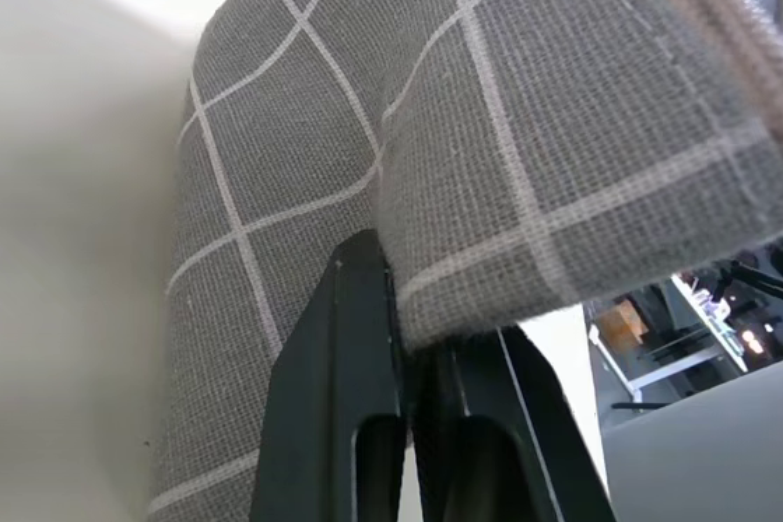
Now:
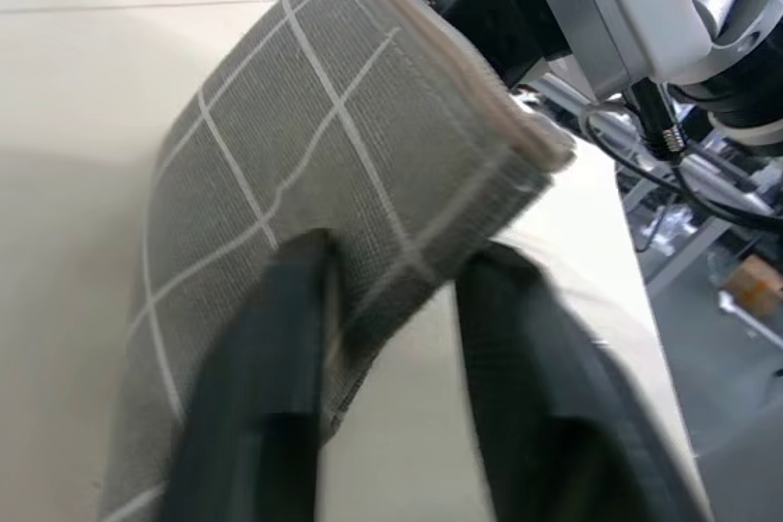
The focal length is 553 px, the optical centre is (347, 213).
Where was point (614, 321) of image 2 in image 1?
hidden
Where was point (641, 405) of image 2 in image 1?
on the gripper
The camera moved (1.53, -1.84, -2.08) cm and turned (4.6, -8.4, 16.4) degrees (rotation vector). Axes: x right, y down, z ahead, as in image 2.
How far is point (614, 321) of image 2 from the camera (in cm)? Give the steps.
In image 1: hidden, so can't triangulate
Depth by eye ≈ 32.2 cm
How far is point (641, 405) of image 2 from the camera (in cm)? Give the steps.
In image 1: it moves with the camera, so can't triangulate
Depth by eye ≈ 6.3 cm
